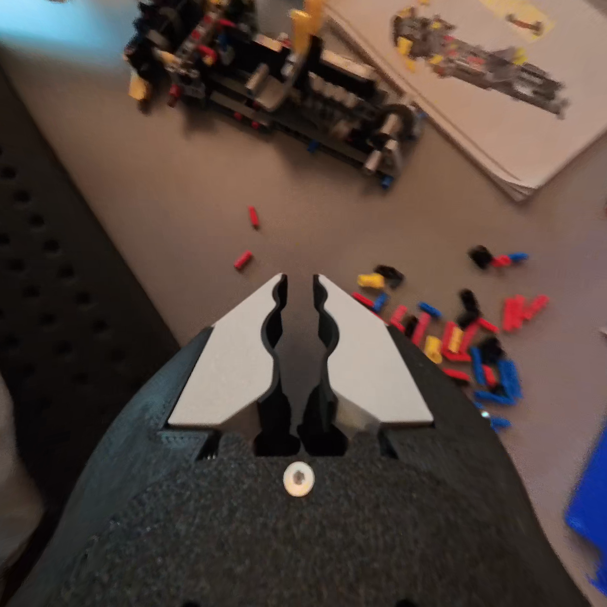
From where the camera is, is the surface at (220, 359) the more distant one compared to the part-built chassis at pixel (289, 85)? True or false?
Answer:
False
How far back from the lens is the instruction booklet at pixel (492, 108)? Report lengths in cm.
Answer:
Roughly 20.9 cm from the viewpoint.
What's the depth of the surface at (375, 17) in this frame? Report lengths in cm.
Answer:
Estimated at 22.2 cm.
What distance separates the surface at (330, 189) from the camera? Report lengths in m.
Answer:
It's about 0.197 m away.
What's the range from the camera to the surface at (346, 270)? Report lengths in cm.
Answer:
About 18.5 cm from the camera.
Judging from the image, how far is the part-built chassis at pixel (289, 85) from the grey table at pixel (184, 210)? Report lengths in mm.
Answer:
About 112 mm, straight-line.
